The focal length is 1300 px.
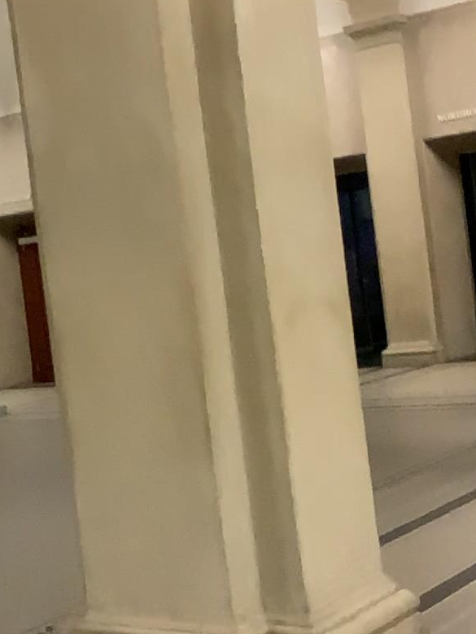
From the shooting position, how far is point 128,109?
14.3ft

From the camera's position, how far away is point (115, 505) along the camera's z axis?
4.56 meters

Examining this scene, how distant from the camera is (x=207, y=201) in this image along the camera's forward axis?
14.3ft

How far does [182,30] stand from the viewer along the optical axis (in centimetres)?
432

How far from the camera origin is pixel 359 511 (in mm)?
4718

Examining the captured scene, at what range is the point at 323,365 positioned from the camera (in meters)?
4.65

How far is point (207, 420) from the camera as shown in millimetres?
4404

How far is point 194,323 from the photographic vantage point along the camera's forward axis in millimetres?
4365

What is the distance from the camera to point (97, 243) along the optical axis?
449cm
